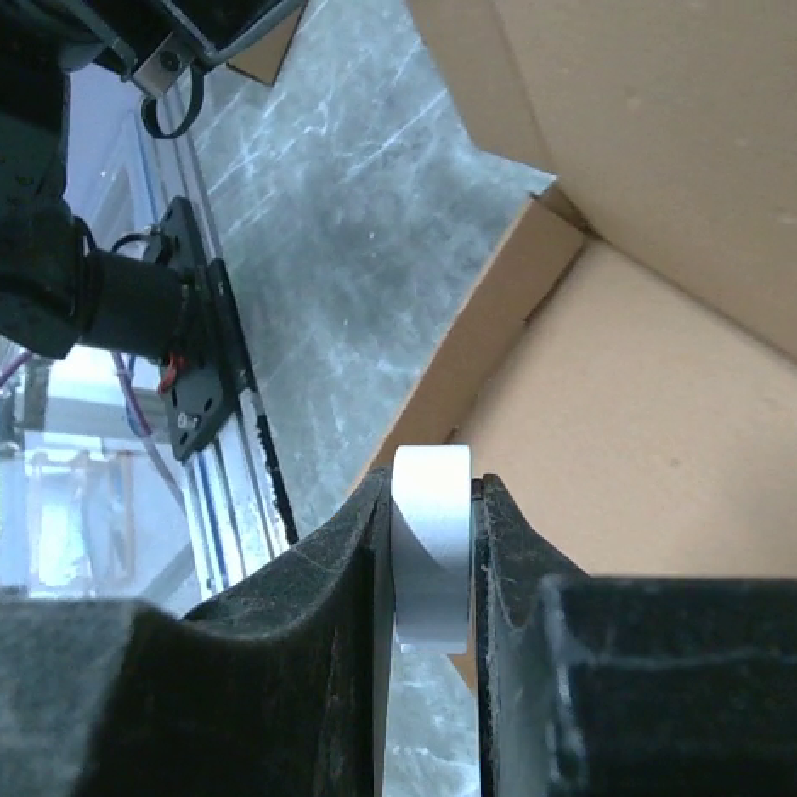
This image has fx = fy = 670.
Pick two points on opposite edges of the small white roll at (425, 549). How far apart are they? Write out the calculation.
Real size: about 1.2 cm
Edge pixels: (391, 549), (471, 549)
Size in pixels = 471 - 391 = 80 px
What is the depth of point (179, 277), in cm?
44.1
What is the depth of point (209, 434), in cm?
41.0
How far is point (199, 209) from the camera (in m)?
0.482
